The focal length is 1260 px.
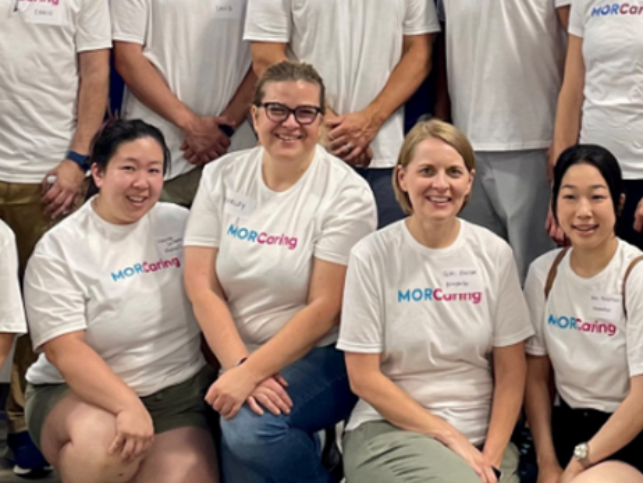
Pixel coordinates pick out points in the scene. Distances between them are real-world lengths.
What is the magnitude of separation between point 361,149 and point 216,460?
109 cm

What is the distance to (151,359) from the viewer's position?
3629 millimetres

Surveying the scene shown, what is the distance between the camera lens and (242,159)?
3693 millimetres

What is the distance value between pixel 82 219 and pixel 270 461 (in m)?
0.88

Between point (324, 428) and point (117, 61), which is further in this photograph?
point (117, 61)

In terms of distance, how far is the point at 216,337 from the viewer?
351 centimetres

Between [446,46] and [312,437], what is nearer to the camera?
[312,437]

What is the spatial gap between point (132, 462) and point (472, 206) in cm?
140

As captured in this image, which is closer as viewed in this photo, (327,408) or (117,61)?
(327,408)

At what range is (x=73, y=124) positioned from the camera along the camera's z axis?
424cm

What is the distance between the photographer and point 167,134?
14.0 feet

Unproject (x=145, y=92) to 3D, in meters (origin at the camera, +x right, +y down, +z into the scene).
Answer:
(-0.59, -0.50, 4.24)

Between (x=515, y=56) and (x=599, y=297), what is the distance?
1.07 m

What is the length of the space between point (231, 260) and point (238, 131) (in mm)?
880

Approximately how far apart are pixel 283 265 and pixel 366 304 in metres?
0.35

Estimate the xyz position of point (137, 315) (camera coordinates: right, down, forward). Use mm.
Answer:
(-521, 207, 3580)

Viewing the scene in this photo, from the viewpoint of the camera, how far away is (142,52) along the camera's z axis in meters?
4.28

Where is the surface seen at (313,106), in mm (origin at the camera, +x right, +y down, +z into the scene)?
(-21, -379, 3510)

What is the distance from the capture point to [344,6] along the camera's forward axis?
13.3 ft

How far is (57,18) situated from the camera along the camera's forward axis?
13.6 ft

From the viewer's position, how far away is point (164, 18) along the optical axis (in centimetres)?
424
